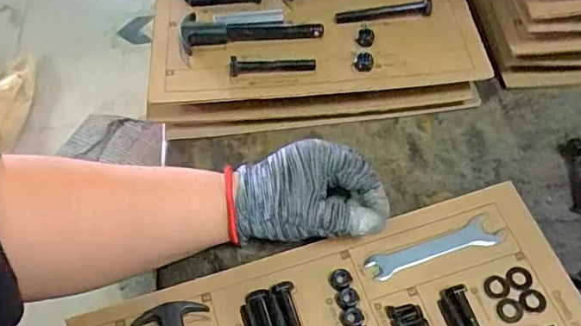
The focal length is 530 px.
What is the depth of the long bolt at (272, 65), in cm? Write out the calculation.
Edge pixels: (228, 67), (316, 67)
True size across the line of sight ≈ 7.6 cm
Apparent size = 316 − 228 = 88 px
Depth = focal length × true size / apparent size = 530 × 7.6 / 88 = 45.8 cm
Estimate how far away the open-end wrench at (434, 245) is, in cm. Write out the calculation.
Edge pixels: (369, 273), (501, 230)
True size across the line of sight ≈ 11.0 cm
Apparent size = √((501 − 369)² + (273 − 230)²) = 139 px
Depth = focal length × true size / apparent size = 530 × 11.0 / 139 = 41.9 cm
